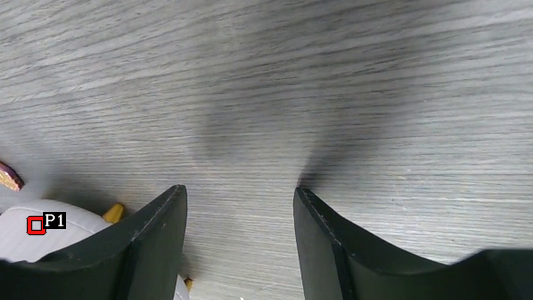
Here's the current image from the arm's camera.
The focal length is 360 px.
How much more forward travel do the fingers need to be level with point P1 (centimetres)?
About 1.1 cm.
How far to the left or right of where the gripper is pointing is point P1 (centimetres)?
11.4 cm left.
